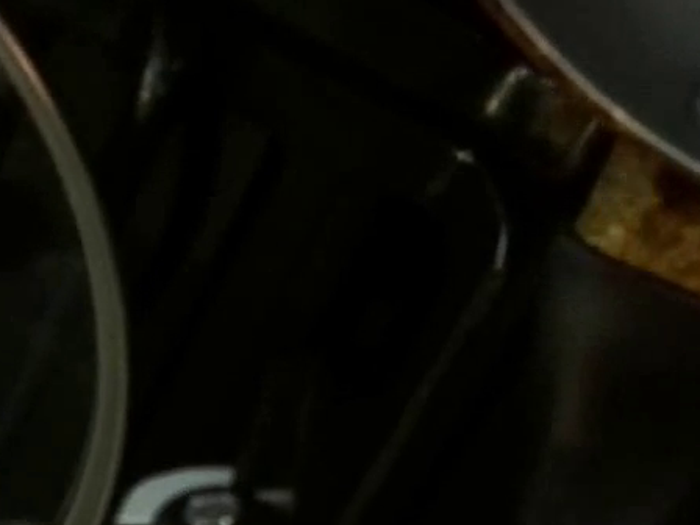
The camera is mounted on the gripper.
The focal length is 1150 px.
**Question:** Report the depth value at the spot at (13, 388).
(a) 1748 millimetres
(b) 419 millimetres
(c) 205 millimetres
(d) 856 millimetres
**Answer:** (c)

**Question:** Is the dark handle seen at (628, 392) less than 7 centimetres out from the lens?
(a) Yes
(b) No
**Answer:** (b)

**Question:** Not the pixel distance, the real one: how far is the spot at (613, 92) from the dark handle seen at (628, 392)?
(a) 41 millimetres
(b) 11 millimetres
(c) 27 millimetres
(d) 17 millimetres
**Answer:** (a)

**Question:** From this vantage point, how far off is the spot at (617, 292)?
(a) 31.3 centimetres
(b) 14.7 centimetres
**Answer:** (b)

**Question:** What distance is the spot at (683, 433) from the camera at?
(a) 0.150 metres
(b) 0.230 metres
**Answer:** (a)

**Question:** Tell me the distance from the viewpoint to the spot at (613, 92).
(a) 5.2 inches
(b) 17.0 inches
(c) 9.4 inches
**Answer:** (a)

